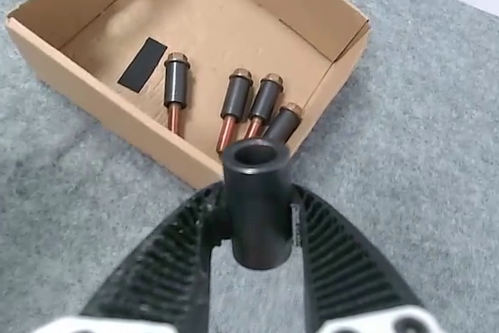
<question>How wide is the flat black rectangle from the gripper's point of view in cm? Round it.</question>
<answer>approx. 2 centimetres</answer>
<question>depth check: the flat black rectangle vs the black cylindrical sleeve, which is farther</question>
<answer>the flat black rectangle</answer>
